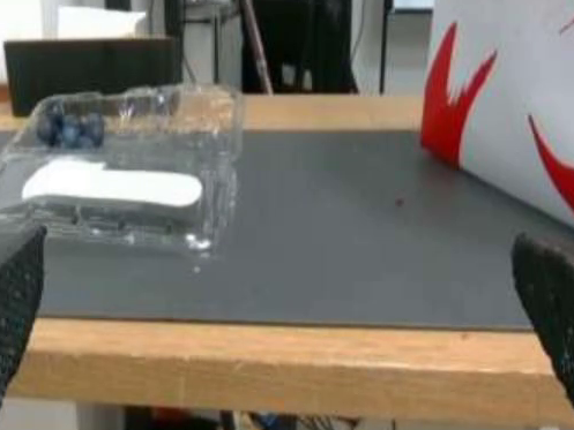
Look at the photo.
1. Find the depth of point <132, 276>. Answer in centimetres. Answer in a sentence.
The distance from the camera to point <132, 276> comes out to 32.7 centimeters.
2. Report the depth value at point <241, 48>. Answer in centimetres. Tell me briefly.
In camera coordinates, point <241, 48> has a depth of 282.9 centimeters.
3. Point <422, 135> farther than point <38, 359> by (centimetres)? Answer in a sentence.
The camera's distance to point <422, 135> is greater than its distance to point <38, 359> by 30.9 centimeters.
